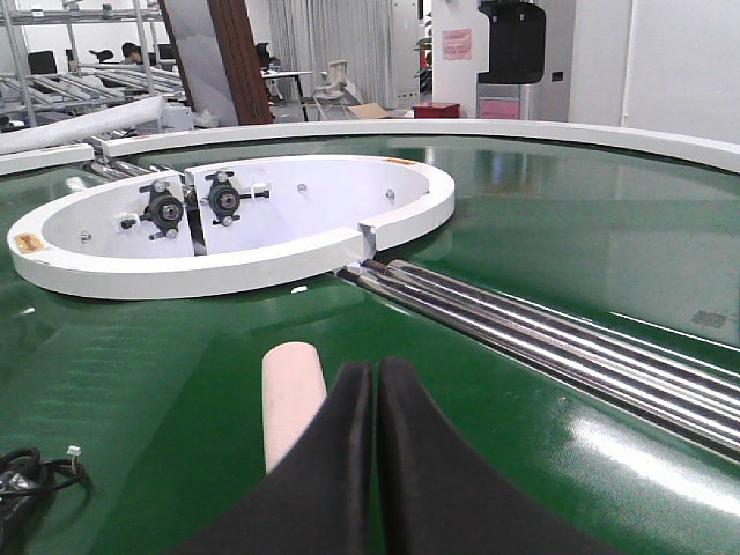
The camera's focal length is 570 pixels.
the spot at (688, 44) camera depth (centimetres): 312
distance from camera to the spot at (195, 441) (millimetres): 397
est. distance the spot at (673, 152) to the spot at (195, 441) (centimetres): 110
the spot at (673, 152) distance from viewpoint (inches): 45
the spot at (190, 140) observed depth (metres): 1.59
